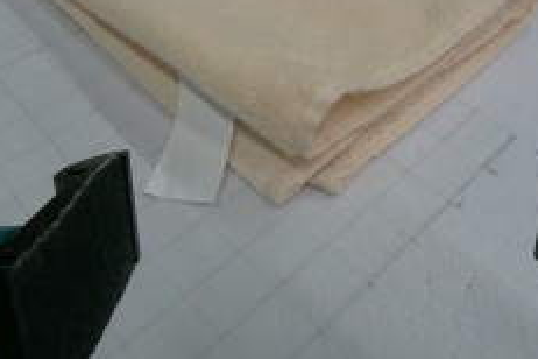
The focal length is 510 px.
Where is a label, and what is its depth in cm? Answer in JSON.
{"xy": [189, 152], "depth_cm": 20.4}
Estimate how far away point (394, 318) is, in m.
0.160
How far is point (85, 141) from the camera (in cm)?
21.1
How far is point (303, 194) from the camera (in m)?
0.192
